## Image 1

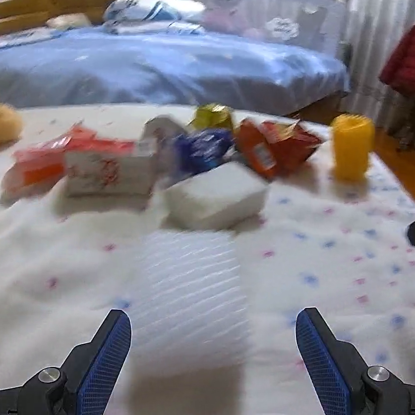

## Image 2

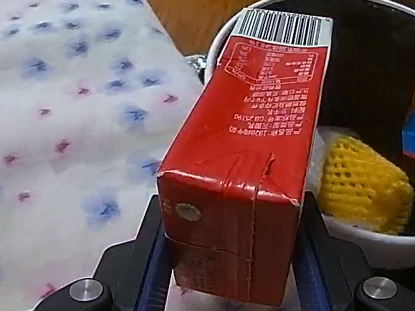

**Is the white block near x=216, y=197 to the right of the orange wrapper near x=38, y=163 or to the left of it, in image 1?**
Right

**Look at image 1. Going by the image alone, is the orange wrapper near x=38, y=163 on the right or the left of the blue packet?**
Left

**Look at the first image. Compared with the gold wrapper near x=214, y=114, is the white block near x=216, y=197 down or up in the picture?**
Down

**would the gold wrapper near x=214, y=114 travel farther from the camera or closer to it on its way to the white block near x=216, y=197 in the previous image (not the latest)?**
Closer

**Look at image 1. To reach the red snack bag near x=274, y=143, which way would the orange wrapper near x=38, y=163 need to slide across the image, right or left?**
Right

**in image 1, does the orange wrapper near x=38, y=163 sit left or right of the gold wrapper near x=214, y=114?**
Left

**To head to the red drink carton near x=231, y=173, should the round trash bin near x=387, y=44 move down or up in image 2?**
Down

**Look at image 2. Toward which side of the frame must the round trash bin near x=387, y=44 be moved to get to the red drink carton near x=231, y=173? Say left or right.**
Left

